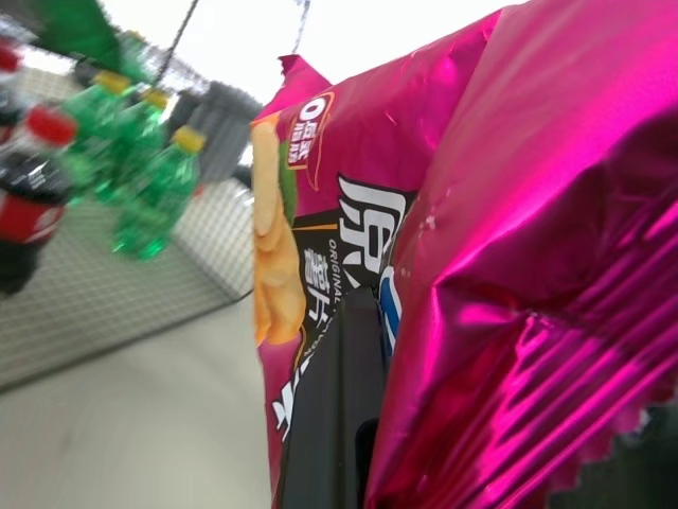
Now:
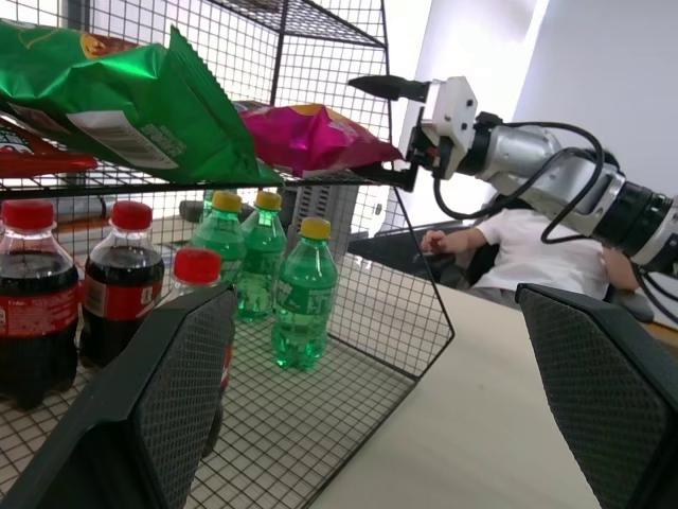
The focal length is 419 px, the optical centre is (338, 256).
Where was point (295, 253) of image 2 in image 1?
[164, 154]
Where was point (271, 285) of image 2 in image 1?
[135, 175]
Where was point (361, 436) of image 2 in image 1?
[166, 323]
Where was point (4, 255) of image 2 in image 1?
out of view
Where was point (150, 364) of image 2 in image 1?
on the gripper
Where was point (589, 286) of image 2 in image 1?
hidden
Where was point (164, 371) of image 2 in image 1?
on the gripper
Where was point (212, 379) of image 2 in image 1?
on the gripper
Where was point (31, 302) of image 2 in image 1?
out of view
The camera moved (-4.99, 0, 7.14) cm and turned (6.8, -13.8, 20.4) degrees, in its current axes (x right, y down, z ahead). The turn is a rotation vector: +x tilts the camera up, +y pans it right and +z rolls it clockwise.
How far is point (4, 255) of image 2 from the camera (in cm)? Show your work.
Same point in image 1: out of view, so can't triangulate
Depth by eye ≈ 27.0 cm
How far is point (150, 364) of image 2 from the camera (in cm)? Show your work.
Same point in image 1: it moves with the camera, so can't triangulate
Depth by eye ≈ 6.4 cm
